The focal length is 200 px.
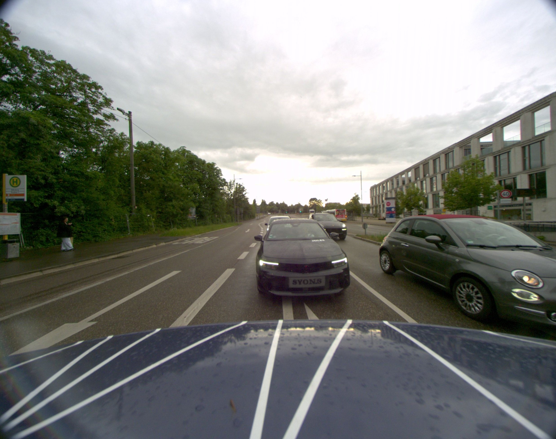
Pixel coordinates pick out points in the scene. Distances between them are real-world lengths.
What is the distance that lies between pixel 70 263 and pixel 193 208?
2002 cm

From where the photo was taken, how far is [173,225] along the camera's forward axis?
81.3 feet

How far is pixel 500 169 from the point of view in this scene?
30509mm

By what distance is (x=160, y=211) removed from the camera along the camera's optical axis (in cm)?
2419

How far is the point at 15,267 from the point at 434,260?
42.7 feet

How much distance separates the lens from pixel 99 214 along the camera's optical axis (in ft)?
48.2

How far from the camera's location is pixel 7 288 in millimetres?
5874

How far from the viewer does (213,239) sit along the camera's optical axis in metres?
16.6

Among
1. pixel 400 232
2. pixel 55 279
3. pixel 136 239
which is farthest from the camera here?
pixel 136 239

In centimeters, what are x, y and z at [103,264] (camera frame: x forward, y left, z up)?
(889, 748, -191)

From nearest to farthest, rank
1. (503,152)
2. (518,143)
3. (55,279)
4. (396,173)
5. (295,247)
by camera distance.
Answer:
(295,247), (55,279), (518,143), (503,152), (396,173)

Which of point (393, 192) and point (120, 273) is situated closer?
point (120, 273)

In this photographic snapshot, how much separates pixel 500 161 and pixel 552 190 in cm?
905

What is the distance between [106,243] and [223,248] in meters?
8.96

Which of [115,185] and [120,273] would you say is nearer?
[120,273]

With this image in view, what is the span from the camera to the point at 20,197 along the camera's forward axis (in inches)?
313

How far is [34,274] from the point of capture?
6629 mm

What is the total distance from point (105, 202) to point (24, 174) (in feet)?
17.6

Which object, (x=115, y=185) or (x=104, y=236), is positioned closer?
(x=104, y=236)

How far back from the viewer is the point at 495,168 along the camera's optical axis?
31288 mm

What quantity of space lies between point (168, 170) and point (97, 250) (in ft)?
62.9

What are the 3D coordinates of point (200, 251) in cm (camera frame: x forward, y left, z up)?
(1066, 401, -169)

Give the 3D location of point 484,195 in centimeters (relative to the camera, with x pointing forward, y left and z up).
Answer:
(1673, -1728, 198)
